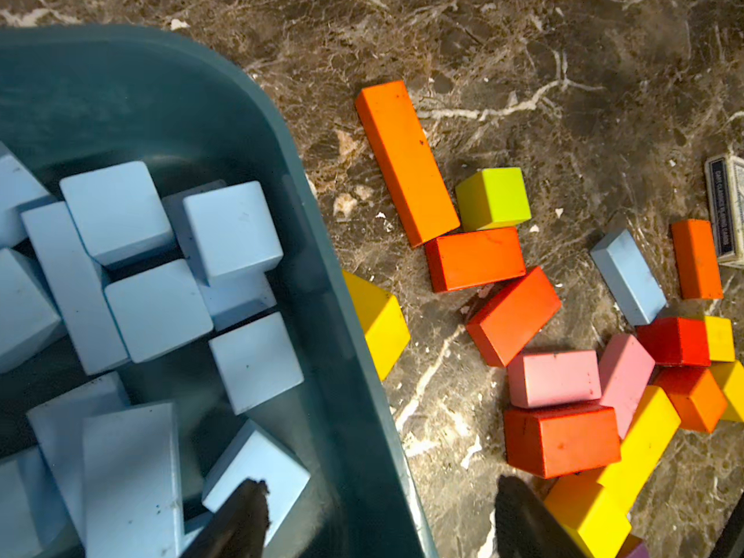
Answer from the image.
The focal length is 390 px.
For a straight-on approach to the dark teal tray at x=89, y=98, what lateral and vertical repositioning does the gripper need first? 10.7 cm left, 7.6 cm up.
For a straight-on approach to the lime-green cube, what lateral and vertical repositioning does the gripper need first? 6.6 cm right, 2.4 cm up.
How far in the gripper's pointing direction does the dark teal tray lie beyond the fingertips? 9.6 cm.
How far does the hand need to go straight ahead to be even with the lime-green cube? 15.6 cm.
